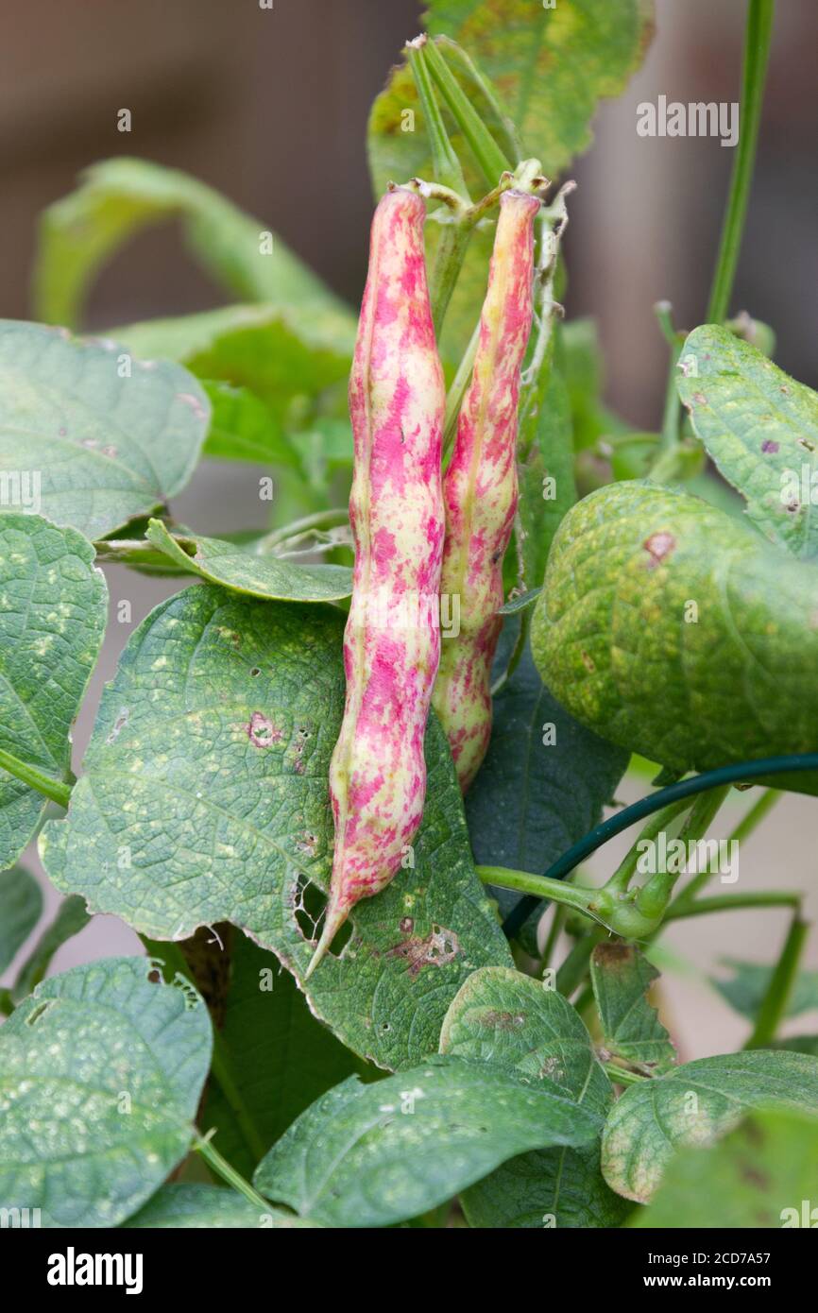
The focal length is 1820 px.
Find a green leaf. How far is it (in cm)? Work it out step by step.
Position in the image: (265, 817)
Endpoints: (120, 663), (443, 1014)
Size in pixels = √((443 - 120)² + (1014 - 663)²) = 477 px
Real size ≈ 8.0 cm
Distance from the camera = focal length × real size / size in pixels = 1820 × 8.0 / 477 = 30.5 cm
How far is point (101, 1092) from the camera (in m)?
0.280
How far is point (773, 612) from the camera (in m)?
0.269
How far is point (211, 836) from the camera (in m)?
0.298
